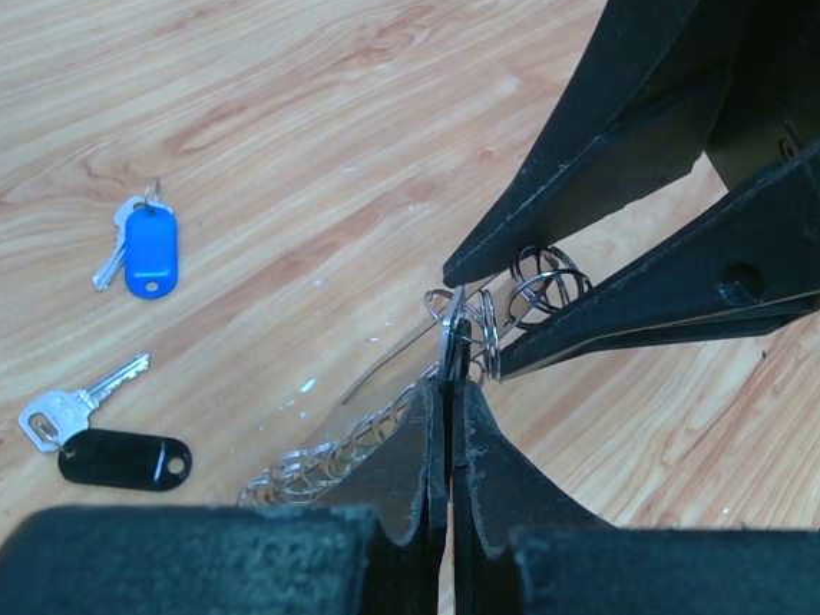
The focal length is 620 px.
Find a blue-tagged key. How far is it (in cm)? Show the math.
Pixel: (149, 271)
Edge pixels: (125, 250), (177, 250)
Apparent size = 177 - 125 = 52 px
Actual size ≈ 2.2 cm
Depth = focal length * actual size / apparent size = 620 * 2.2 / 52 = 26.2 cm
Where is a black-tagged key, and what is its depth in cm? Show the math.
Pixel: (106, 458)
Edge pixels: (60, 453), (189, 467)
Apparent size = sqrt((189 - 60)^2 + (467 - 453)^2) = 130 px
Actual size ≈ 4.8 cm
Depth = focal length * actual size / apparent size = 620 * 4.8 / 130 = 22.9 cm
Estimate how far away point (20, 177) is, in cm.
29.5
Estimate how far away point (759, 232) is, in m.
0.102
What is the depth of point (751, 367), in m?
0.331
